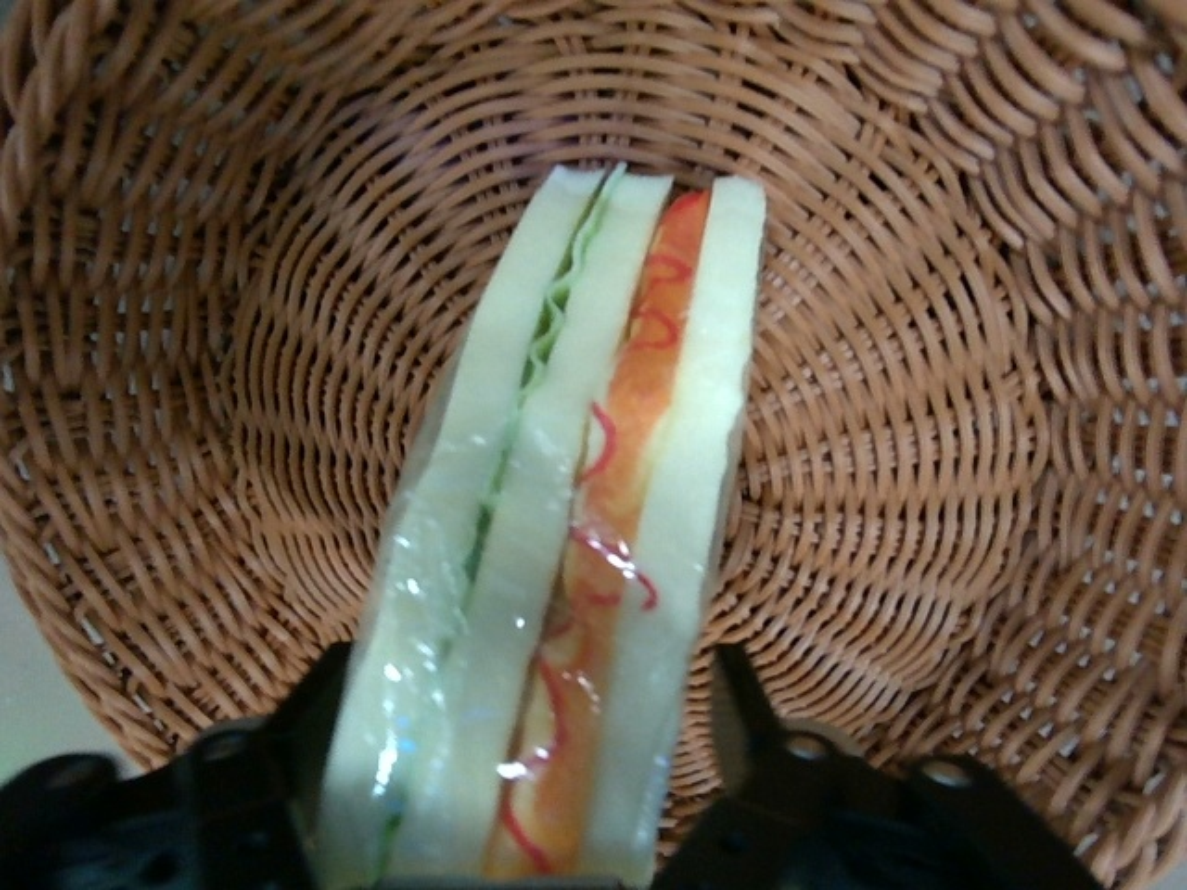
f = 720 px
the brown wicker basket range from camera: 18.3 cm
